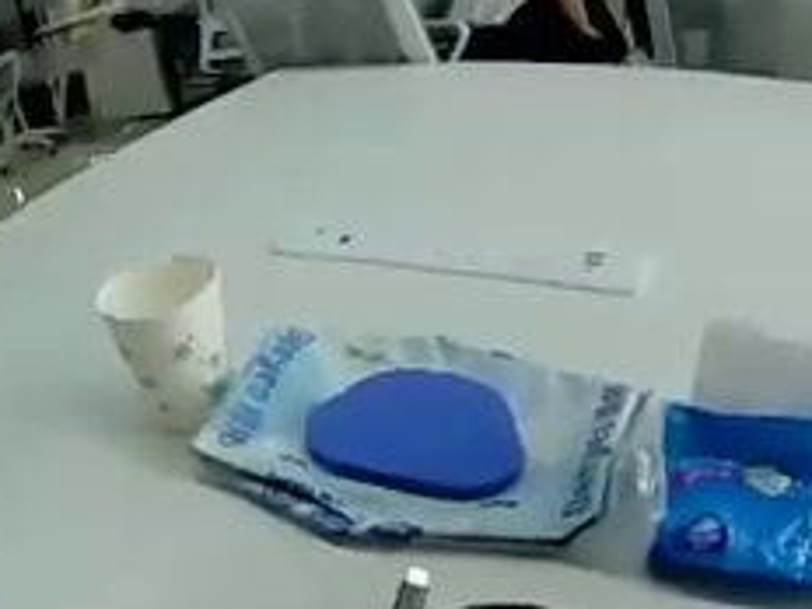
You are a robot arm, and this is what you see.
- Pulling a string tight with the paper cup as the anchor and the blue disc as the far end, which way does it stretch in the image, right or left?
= right
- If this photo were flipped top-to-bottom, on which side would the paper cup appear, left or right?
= left
